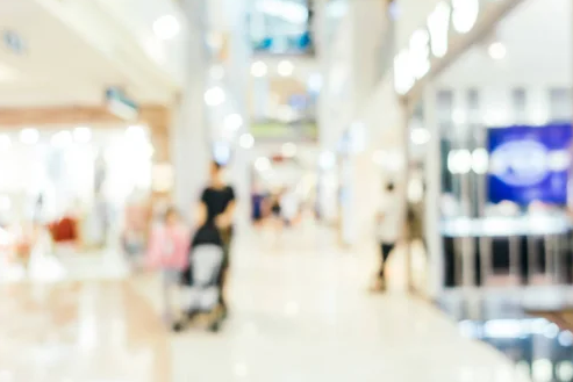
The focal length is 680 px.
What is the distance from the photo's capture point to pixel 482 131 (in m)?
8.83

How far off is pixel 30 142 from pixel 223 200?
9790mm

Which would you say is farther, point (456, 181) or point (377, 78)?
point (377, 78)

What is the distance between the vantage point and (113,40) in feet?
24.7

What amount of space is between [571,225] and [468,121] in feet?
7.80

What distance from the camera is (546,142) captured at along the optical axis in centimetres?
784

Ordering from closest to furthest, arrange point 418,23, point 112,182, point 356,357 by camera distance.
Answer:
point 356,357
point 418,23
point 112,182

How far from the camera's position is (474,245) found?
8795mm

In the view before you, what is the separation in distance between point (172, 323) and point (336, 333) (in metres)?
1.52

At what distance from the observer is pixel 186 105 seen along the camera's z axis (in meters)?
11.8

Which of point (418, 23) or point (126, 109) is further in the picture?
point (126, 109)

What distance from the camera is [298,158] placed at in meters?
41.2

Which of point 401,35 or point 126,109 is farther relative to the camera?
point 126,109

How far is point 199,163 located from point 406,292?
16.2 ft

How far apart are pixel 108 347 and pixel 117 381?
1.04m

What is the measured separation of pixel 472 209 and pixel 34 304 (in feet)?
20.9

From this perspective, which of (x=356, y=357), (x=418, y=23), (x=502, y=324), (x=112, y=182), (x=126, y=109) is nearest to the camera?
(x=356, y=357)

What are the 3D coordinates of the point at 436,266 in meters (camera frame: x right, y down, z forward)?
(1.64, 0.83, 7.50)

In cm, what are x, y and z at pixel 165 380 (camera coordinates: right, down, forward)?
(-79, 123, 442)

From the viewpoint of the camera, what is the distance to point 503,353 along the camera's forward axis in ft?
16.4

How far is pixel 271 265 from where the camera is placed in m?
12.2

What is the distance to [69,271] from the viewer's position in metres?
11.4

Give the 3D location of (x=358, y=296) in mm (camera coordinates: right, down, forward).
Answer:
(852, 1252, 8108)
